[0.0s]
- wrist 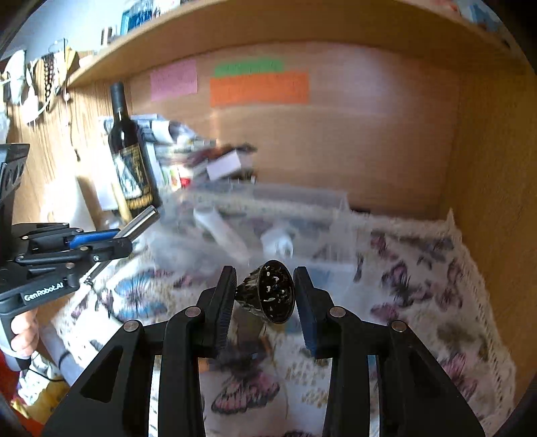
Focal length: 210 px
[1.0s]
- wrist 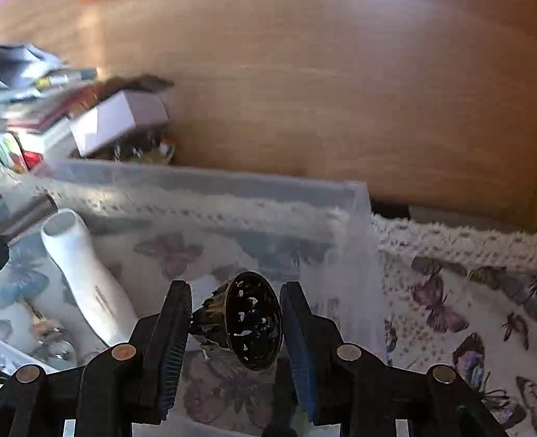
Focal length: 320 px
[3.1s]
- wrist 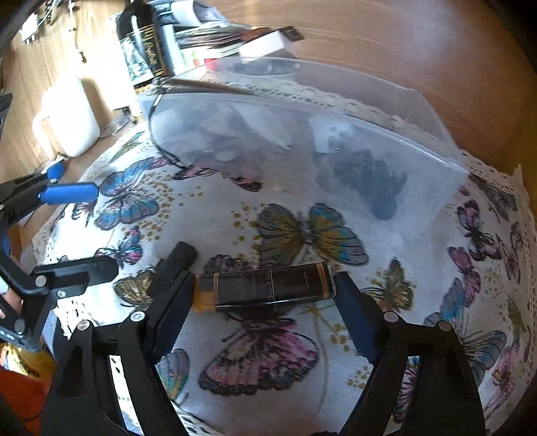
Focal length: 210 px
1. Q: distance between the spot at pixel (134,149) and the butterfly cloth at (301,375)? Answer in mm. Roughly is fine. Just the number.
271
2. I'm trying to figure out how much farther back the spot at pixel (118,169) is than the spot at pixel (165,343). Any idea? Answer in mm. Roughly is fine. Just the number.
119
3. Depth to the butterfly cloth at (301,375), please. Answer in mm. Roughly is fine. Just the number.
85
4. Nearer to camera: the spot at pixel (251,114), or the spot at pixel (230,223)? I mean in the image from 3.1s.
spot at pixel (251,114)
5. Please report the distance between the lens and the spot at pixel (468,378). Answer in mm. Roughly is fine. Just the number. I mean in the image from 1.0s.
165
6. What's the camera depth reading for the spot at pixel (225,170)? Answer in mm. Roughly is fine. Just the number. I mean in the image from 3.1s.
172
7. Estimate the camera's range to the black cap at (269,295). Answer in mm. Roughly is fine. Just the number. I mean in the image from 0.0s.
110
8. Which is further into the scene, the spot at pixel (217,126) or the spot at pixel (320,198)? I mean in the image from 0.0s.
spot at pixel (217,126)
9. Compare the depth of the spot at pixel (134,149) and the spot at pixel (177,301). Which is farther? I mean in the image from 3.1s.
spot at pixel (134,149)
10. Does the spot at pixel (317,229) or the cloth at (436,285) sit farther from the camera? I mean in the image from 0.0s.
spot at pixel (317,229)
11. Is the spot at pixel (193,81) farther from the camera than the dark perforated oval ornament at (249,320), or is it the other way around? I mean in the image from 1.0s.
spot at pixel (193,81)
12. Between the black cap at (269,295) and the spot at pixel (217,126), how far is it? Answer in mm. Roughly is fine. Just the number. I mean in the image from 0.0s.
402
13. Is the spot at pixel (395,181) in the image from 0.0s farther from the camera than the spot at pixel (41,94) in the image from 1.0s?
yep
